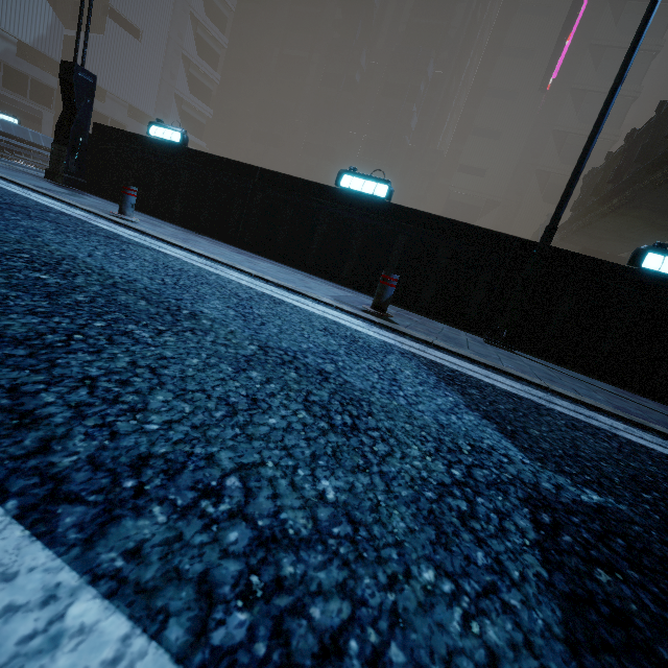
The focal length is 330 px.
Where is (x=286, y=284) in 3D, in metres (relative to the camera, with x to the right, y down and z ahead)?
(-0.64, -0.67, 4.54)

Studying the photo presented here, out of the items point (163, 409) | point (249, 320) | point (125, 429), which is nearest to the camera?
point (125, 429)

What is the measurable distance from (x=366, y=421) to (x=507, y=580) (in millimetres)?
693

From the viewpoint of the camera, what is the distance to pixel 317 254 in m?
7.67

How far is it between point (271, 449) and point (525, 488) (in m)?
0.99

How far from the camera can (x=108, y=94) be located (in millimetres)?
47594

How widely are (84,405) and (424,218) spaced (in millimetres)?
7020

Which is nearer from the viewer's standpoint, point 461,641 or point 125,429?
point 461,641

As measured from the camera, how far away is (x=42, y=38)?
39.5m

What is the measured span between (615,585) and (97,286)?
258cm

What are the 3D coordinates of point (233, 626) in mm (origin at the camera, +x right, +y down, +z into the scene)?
(-162, 471, 537)

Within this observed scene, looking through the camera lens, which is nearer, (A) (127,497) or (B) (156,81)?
(A) (127,497)

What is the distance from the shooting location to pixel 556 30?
167 ft

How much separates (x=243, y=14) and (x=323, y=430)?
296 feet

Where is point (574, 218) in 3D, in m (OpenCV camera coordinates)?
(18.45, -8.84, 25.61)

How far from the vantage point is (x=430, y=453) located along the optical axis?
1.31 meters

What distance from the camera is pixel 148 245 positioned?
4035 mm

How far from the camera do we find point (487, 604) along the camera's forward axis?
0.73 metres

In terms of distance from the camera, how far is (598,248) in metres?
28.7

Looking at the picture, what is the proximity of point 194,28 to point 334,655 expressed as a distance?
7863 centimetres

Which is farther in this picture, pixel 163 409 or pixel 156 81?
pixel 156 81

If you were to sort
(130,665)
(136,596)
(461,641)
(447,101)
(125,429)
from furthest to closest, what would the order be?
1. (447,101)
2. (125,429)
3. (461,641)
4. (136,596)
5. (130,665)

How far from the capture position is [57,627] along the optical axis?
1.53ft
